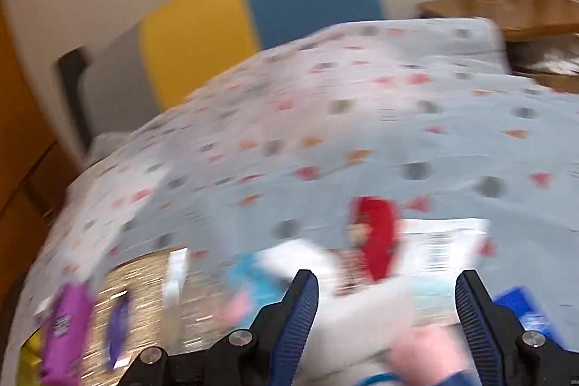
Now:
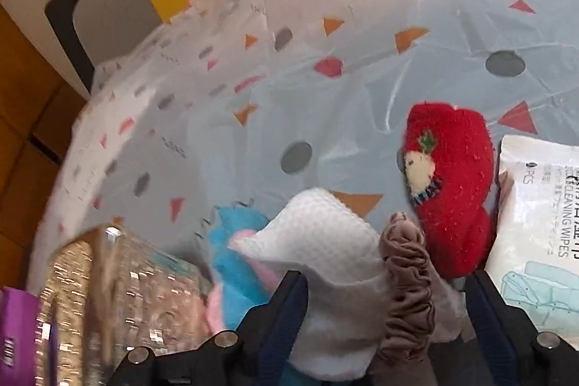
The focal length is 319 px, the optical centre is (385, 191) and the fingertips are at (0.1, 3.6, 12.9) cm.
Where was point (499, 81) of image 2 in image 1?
[412, 182]
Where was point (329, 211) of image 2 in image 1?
[309, 247]
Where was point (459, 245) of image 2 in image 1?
[376, 271]
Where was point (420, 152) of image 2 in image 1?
[361, 223]
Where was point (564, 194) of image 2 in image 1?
[434, 244]
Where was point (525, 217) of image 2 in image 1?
[411, 256]
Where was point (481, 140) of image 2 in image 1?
[394, 217]
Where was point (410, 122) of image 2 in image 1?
[354, 208]
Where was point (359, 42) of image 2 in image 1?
[326, 157]
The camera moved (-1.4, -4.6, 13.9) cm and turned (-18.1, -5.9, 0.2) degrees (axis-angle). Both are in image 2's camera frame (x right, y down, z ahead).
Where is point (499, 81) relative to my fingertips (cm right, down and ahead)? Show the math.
In image 1: (412, 182)
Lens distortion: too large to triangulate
Depth by eye ≈ 21.1 cm
Right of the camera ≈ 8.3 cm
Down from the camera ≈ -8.0 cm
From the fingertips = (right, down, depth) - fingertips = (8.3, -8.0, 21.1) - (0.1, 3.6, 12.9) = (8.2, -11.6, 8.2) cm
Would closing now pinch that exact spot? no
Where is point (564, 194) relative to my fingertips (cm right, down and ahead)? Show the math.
In image 1: (434, 244)
Lens distortion: too large to triangulate
Depth by eye ≈ 13.7 cm
Right of the camera ≈ 8.7 cm
Down from the camera ≈ 0.2 cm
From the fingertips = (right, down, depth) - fingertips = (8.7, 0.2, 13.7) - (0.1, 3.6, 12.9) = (8.6, -3.4, 0.8) cm
Would closing now pinch that exact spot? no
